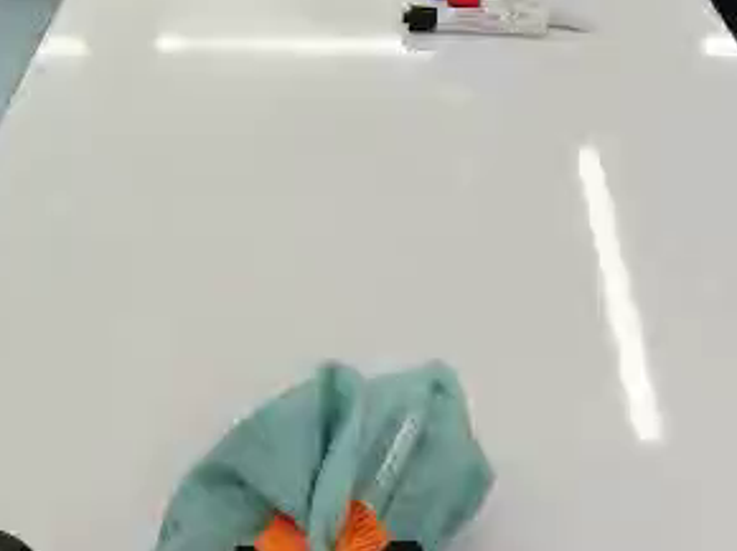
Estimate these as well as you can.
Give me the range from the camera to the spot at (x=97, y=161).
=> About 45.5 centimeters from the camera.
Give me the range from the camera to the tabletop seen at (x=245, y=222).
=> About 41.5 centimeters from the camera.
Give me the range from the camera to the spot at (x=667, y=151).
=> About 48.4 centimeters from the camera.
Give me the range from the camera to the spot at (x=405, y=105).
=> About 51.2 centimeters from the camera.
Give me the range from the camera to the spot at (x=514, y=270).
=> About 39.3 centimeters from the camera.
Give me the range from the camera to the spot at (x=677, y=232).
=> About 42.3 centimeters from the camera.
